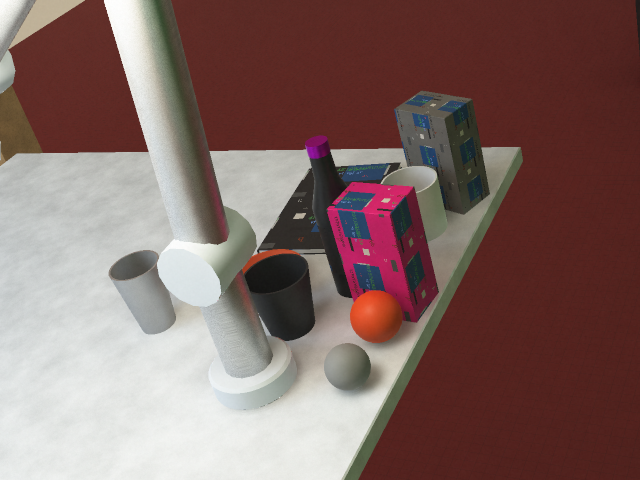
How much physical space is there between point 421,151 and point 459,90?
8.949 feet

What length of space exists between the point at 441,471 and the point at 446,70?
2430mm

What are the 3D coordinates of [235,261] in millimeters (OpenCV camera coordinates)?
(-96, 25, 1051)

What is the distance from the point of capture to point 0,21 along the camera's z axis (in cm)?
89.8

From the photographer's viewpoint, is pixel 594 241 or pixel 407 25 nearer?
pixel 594 241

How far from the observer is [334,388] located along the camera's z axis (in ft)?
3.70

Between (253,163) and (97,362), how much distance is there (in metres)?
0.56

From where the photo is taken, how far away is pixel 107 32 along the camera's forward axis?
245.03 inches

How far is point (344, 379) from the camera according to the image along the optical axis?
108.4 cm

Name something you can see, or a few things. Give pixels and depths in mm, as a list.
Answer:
- ball (347, 366): 1082 mm
- box (445, 146): 1327 mm

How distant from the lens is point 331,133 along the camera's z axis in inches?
156.63

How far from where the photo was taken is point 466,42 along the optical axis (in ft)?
14.60

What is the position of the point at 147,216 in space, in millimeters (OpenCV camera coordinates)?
(-308, -42, 1646)

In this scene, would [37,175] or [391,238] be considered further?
[37,175]

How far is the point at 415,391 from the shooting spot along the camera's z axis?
2.48 metres

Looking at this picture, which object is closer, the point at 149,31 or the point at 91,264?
the point at 149,31

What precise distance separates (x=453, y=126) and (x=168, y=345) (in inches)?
20.05

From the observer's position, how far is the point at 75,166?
192.6 centimetres
